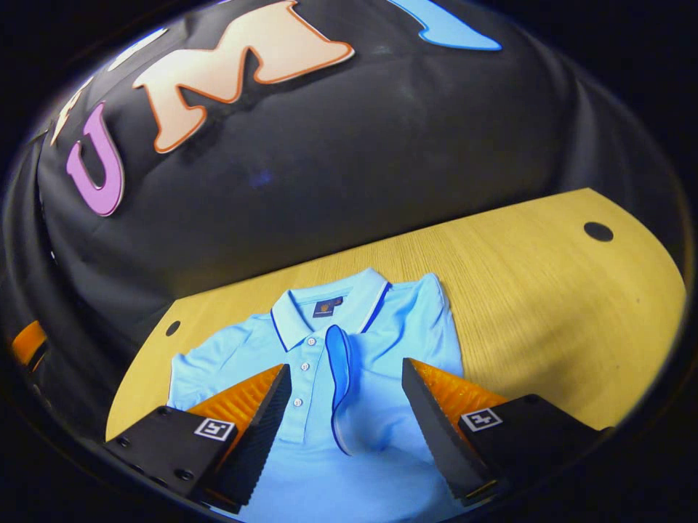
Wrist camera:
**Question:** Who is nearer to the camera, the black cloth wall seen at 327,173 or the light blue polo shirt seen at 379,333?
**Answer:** Closer: the light blue polo shirt

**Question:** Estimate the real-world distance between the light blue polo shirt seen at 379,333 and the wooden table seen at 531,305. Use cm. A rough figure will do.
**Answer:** It comes to 17 cm.

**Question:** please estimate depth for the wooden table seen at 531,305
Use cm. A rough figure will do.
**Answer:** About 18 cm from the camera.

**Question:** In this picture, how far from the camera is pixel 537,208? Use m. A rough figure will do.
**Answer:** I'd estimate 0.30 m.

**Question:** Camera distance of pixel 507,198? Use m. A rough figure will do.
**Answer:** I'd say 0.33 m.

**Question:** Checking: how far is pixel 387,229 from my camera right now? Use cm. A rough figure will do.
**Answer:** I'd say 38 cm.

